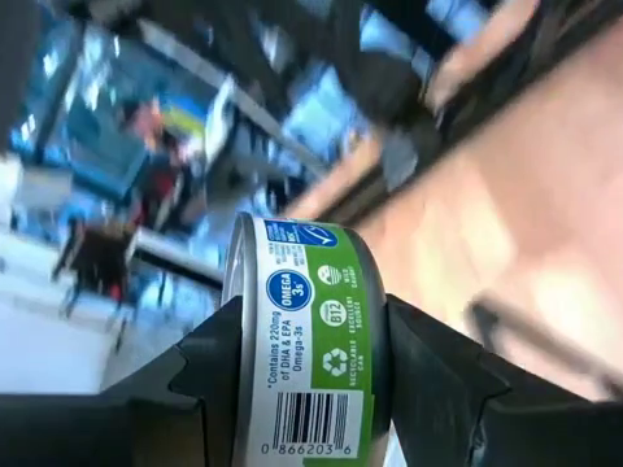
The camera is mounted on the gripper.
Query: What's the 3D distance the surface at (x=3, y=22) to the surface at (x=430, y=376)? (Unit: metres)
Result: approximately 2.712 m
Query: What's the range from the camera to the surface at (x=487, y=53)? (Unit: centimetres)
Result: approximately 56.6 cm
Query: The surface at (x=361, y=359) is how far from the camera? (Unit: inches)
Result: approximately 3.5 in
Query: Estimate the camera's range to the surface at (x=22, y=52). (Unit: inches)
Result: approximately 82.6 in
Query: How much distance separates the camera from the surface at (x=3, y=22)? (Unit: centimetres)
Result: approximately 199.6 cm
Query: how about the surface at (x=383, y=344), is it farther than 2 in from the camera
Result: yes
